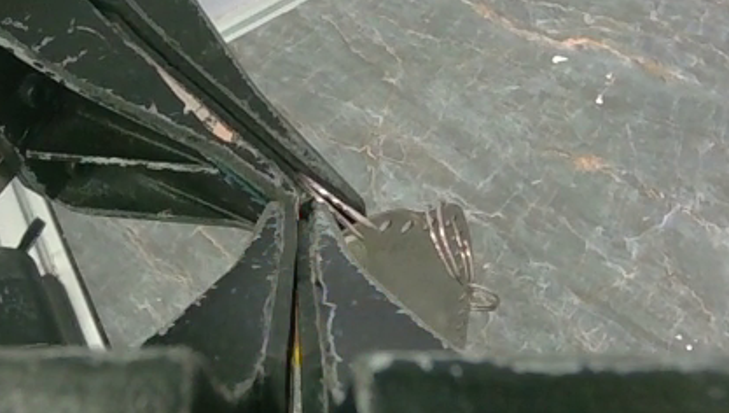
Quick one: the spot at pixel (633, 349) nearer the lens than the spot at pixel (490, 373)? Answer in JSON.
Answer:
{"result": false}
Give me the depth of the spot at pixel (638, 146). In metres, please. No need to be exact. Answer in JSON.
Answer:
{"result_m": 0.53}
The spot at pixel (381, 174) is further than the spot at pixel (340, 357) by how much in metres? No need to be exact. Answer in JSON.
Answer:
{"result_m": 0.46}
Depth reading at the spot at pixel (717, 223) in metres? No need to be exact. Answer in JSON.
Answer:
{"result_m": 0.49}
From the spot at pixel (717, 223), how far is the spot at pixel (633, 349) in metres? No need to be exact. Answer in JSON.
Answer:
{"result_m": 0.10}
